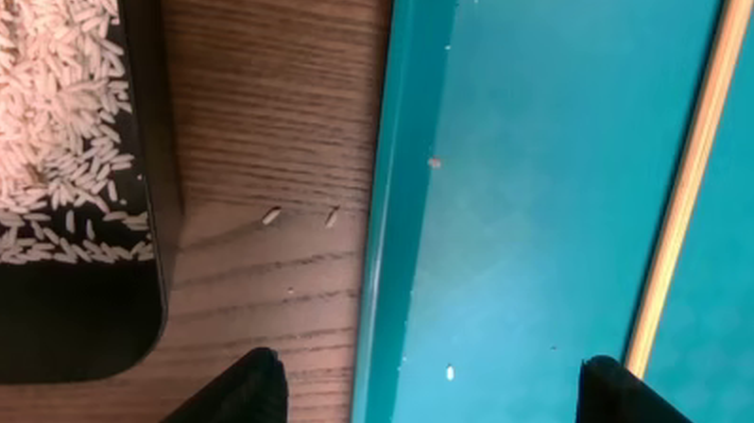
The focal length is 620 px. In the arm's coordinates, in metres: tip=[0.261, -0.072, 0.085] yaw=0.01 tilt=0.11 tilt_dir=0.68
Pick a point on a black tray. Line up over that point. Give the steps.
Black tray: at (48, 321)
Going straight down, the gripper lands at: (403, 162)
Error right in the picture ≈ -0.100 m
Error up in the picture ≈ -0.039 m
Picture right, in the arm's axes = (cos(yaw), sin(yaw)) = (cos(0.01), sin(0.01)) = (1.000, 0.010)
Picture up, in the arm's axes = (-sin(yaw), cos(yaw)) = (-0.010, 1.000)
Move = error right × picture right + error up × picture up = -0.100 × (1.000, 0.010) + (-0.039) × (-0.010, 1.000) = (-0.100, -0.040) m
New position = tip + move = (0.261, -0.072) + (-0.100, -0.040) = (0.161, -0.112) m
Length of the move = √((-0.100)² + (-0.040)²) = 0.108 m
Lined up before moving (within 0.02 m)? 0.108 ≥ 0.02, so no
